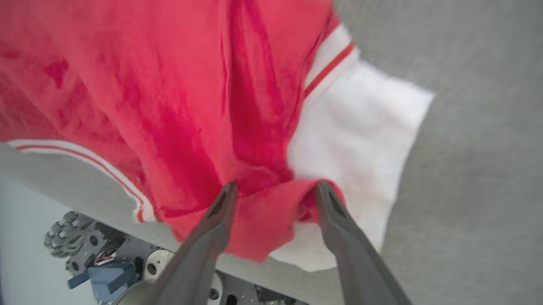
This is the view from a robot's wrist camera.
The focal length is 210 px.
If you stretched a string from the surface at (438, 195) straight to the surface at (262, 102), how long would it be? I need it in cm. 9.9
If you stretched a string from the surface at (375, 151) straight to the surface at (111, 164), how long would it be? I need it in cm. 17.0
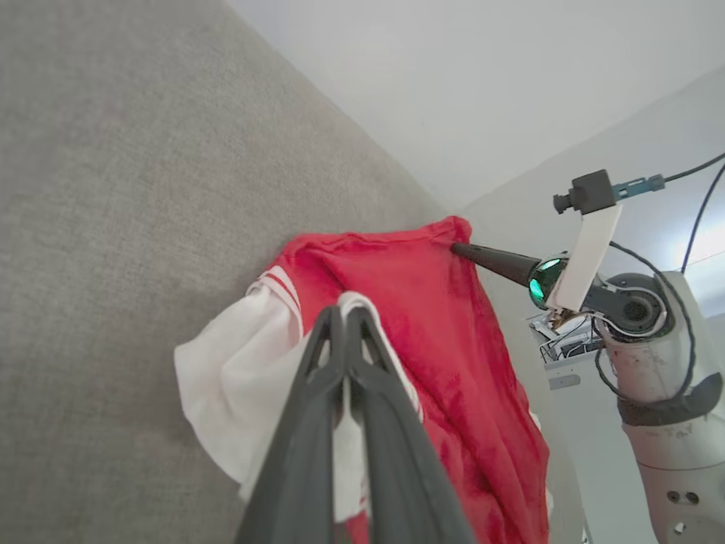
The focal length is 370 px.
If you stretched a string from the surface at (53, 109) straight to the surface at (361, 54), how long would it be? I need it in cm. 42.2
If you stretched a string from the surface at (169, 332) straight to the surface at (39, 120), how long would it be? I need it in cm. 9.9
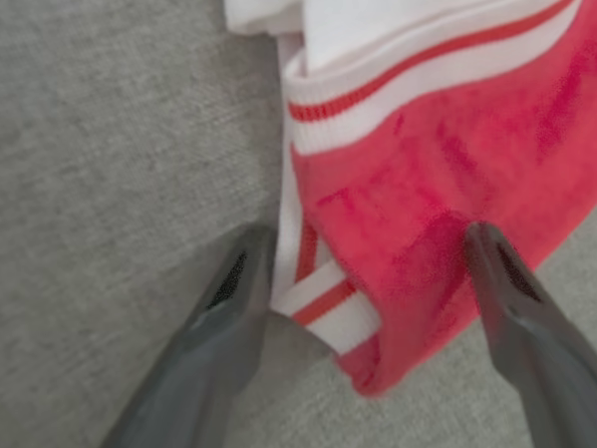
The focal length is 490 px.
If you stretched a string from the surface at (160, 72) straight to the surface at (594, 151), how long would it be? I need it in cm. 10.8
If you stretched a string from the surface at (134, 169) straight to the surface at (108, 347), how long would it be? I need it in cm. 3.1
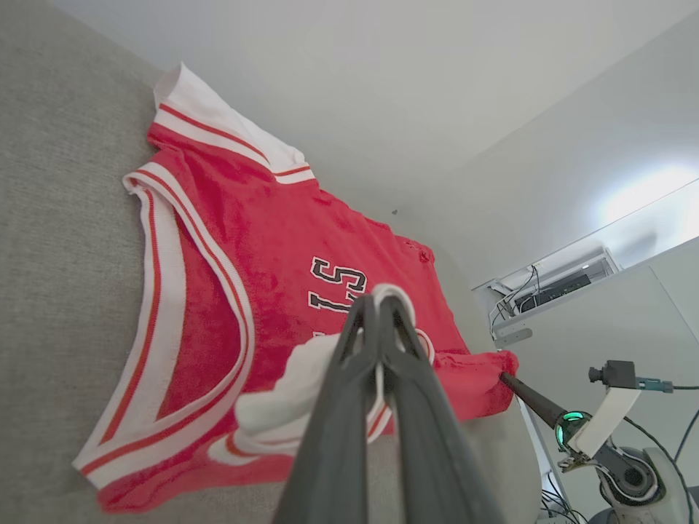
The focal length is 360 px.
If you stretched a string from the surface at (107, 231) straight to the surface at (392, 190), how long would it be? I need it in cm. 58.6
If you stretched a string from the surface at (170, 490) straight to the surface at (55, 322), how long would it be? I need it in cm. 8.9
